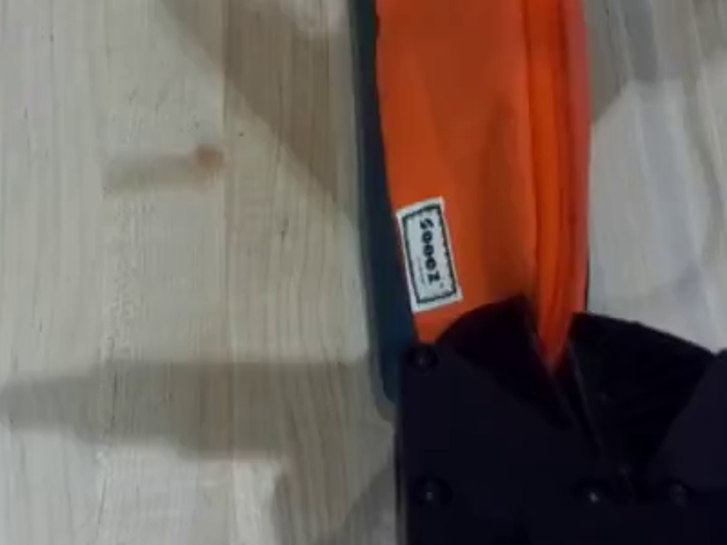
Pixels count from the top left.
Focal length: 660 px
distance from camera to pixel (29, 347), in millimetres?
about 245 millimeters
Could you estimate how far pixel (640, 118) is from the camera, in millimetres?
about 308 millimeters
the camera and pixel (186, 131) less than 600 millimeters apart? Answer yes or no.
yes
How far off is pixel (308, 215) from whoever took this picture, in millimetres?
about 272 millimeters
Pixel (598, 31) — depth, in millimetres?
about 317 millimeters
How much is the distance from pixel (308, 215) to pixel (640, 118), in millimetres?
about 165 millimeters
How far does the camera sit from pixel (68, 128), in millimetres?
about 266 millimeters
